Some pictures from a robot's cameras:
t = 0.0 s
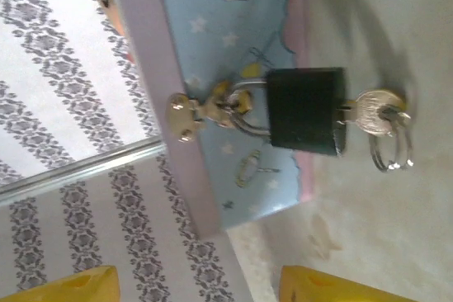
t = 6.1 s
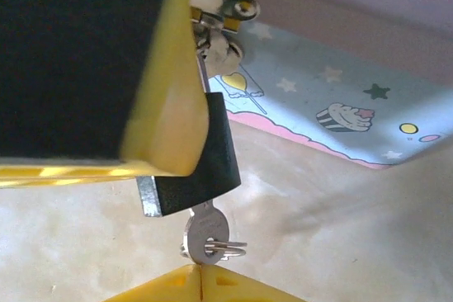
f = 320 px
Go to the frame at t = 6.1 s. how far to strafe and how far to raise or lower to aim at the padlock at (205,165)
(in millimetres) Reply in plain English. 1 millimeter right and 36 millimeters up to line up with the padlock at (205,165).
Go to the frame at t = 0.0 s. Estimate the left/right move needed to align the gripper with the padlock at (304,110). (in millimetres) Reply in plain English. About 37 millimeters right.
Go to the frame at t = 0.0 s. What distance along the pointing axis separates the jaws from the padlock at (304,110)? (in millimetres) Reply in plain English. That'd be 43 millimeters.
